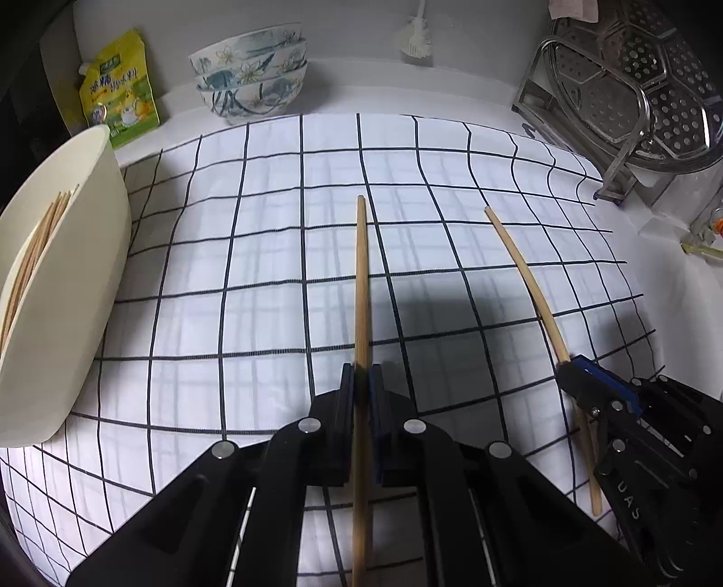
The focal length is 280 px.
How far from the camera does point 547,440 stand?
4.60 inches

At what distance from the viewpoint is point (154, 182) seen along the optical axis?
17.8cm

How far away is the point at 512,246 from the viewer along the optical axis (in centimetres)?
17.2

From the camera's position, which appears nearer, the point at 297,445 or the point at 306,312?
the point at 297,445

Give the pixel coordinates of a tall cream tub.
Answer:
(68,289)

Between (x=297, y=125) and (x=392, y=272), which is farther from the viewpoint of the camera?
(x=297, y=125)

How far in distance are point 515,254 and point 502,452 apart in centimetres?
14.7

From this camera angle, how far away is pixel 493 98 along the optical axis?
1.020 feet

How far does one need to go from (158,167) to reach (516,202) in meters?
0.32

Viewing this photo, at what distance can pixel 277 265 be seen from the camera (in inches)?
6.00

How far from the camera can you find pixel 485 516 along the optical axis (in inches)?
2.00

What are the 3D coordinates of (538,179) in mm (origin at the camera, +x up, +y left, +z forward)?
(120, -173, 211)

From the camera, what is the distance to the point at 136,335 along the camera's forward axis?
125mm

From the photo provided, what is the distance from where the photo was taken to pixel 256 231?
0.533ft

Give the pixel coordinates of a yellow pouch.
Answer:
[120,90]

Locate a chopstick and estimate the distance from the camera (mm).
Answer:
(362, 280), 150 mm

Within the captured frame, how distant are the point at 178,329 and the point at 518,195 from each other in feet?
0.90

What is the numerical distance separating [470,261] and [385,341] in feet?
0.26

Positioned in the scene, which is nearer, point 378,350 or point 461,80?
point 378,350

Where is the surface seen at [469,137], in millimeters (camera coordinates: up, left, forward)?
(142, -93, 194)
